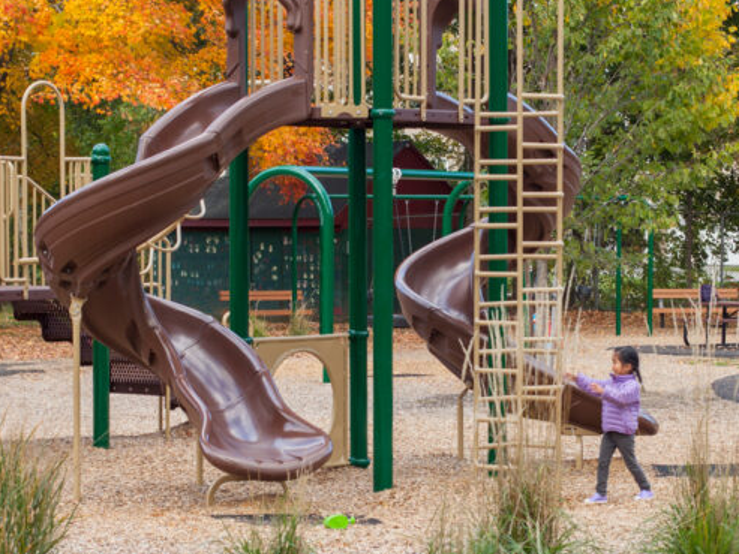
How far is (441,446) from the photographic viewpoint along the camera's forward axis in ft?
40.4

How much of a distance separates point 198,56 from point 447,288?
955cm

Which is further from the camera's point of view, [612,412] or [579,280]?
[579,280]

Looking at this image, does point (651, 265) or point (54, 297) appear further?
point (651, 265)

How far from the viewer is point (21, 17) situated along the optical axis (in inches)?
747

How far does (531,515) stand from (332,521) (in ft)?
6.53

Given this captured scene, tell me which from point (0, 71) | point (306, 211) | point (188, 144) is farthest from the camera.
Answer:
point (306, 211)

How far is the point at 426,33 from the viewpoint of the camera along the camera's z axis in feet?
34.8

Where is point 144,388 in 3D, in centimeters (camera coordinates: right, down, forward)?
(-173, 86, 1208)

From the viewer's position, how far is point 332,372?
34.3 feet

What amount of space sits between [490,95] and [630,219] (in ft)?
26.4

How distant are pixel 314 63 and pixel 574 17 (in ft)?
23.3

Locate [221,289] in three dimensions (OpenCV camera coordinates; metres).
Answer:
(-2.60, 0.23, 27.61)

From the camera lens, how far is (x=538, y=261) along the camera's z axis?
10669 mm

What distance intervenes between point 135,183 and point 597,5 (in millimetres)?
8953

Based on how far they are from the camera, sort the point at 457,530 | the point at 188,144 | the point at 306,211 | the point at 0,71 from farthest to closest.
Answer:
1. the point at 306,211
2. the point at 0,71
3. the point at 188,144
4. the point at 457,530

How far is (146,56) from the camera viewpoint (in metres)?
19.6

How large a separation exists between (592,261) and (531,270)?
8.76 metres

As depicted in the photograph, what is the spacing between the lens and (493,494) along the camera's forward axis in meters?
7.21

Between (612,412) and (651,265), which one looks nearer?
(612,412)

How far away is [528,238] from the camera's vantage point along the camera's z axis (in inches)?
460

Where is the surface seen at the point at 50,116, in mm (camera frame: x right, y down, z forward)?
(-5250, -2647, 25935)

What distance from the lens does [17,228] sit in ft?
39.8
